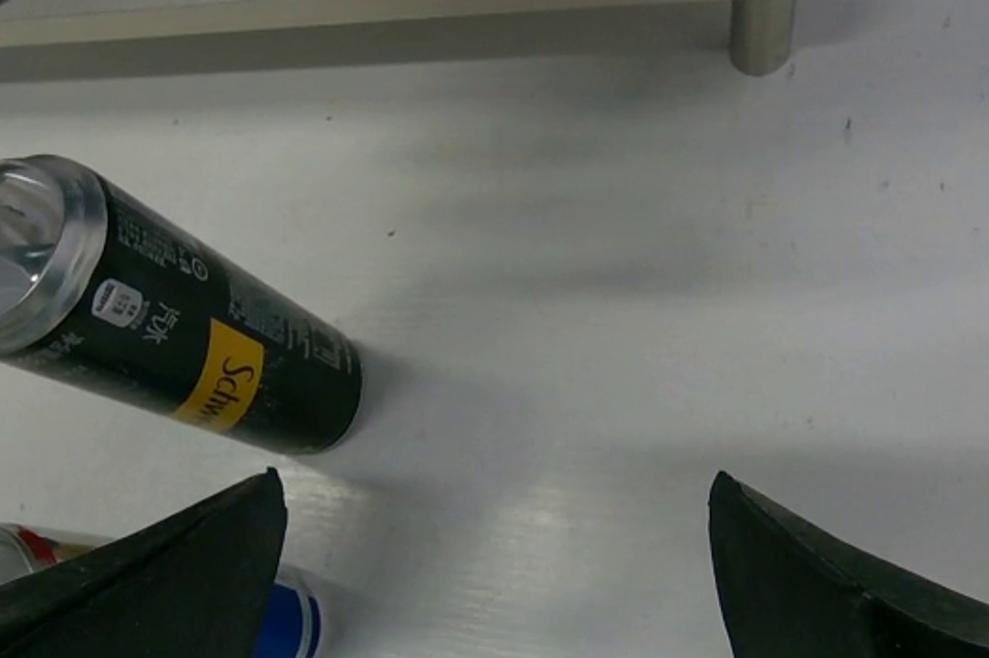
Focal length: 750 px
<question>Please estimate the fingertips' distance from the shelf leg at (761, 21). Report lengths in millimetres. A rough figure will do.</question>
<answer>about 235 mm</answer>
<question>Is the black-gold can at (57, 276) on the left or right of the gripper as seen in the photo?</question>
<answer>left</answer>
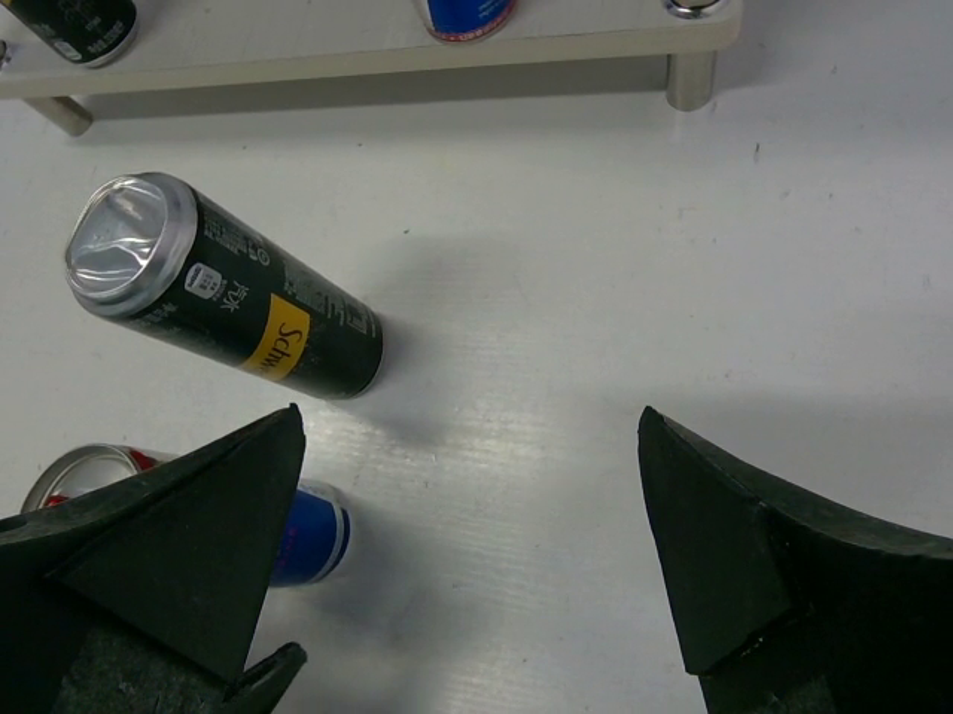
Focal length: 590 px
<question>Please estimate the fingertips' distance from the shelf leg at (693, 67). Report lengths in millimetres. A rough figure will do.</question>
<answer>about 239 mm</answer>
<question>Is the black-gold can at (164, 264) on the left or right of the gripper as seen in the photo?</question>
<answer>left</answer>
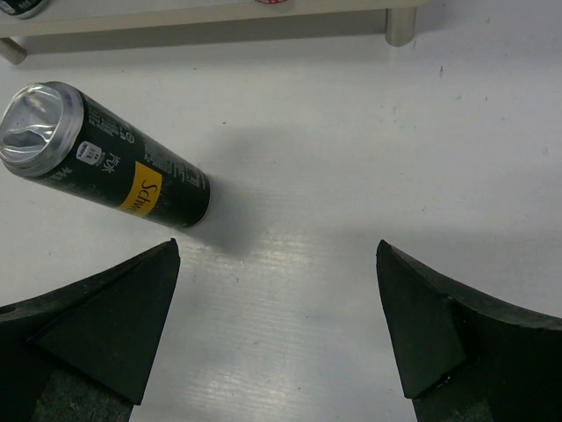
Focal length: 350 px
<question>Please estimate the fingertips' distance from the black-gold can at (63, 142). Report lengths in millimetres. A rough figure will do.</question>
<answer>about 120 mm</answer>
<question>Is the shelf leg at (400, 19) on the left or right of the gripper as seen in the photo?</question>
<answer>right</answer>
